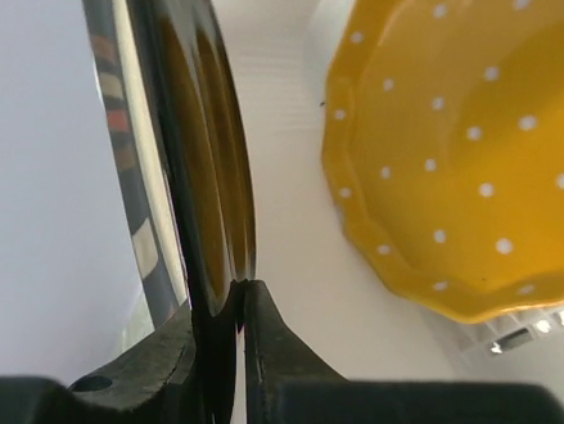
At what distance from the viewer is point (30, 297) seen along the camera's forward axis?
2.208 ft

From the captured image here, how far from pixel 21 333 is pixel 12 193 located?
0.365 meters

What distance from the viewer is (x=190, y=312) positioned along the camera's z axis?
0.354ft

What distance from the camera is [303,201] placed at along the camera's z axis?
1.238ft

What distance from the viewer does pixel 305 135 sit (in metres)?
0.407

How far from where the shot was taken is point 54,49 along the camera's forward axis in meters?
0.376

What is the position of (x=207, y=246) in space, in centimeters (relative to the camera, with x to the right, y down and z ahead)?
(-1.6, 0.7, 10.9)

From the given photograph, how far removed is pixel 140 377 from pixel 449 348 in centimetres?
29.1

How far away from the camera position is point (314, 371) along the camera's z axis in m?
0.080

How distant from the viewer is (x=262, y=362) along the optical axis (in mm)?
83

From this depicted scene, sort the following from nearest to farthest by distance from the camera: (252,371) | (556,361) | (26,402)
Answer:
1. (26,402)
2. (252,371)
3. (556,361)

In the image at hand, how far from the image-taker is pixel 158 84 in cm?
9.8

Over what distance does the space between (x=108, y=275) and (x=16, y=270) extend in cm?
14.2

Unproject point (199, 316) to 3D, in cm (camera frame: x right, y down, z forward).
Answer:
(-1.7, 2.2, 10.5)

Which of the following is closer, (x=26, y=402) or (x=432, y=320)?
(x=26, y=402)

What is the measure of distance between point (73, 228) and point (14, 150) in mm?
161

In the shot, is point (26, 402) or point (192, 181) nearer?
point (26, 402)

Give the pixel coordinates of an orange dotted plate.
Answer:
(484,129)
